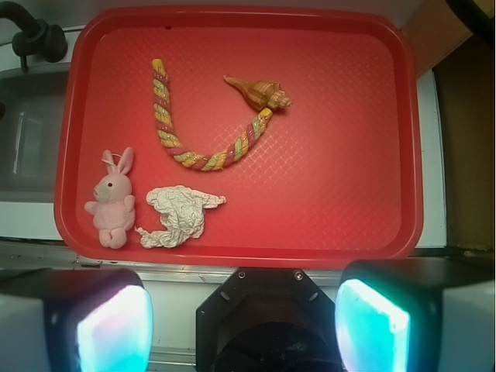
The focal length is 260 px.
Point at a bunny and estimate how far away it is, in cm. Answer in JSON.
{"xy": [113, 200], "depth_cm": 26.2}
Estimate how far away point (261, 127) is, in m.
0.282
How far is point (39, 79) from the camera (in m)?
0.325
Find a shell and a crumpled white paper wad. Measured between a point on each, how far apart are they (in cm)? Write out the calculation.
Shell: pixel (260, 92), depth ≈ 27.4 cm
Crumpled white paper wad: pixel (179, 215), depth ≈ 25.8 cm
Difference in the image plane ≈ 15.4 cm
Depth difference = 27.4 - 25.8 = 1.6 cm
Straight-line distance = √(difference in the image plane² + depth difference²) = √(15.4² + 1.6²) = 15.5 cm
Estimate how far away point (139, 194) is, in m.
0.292
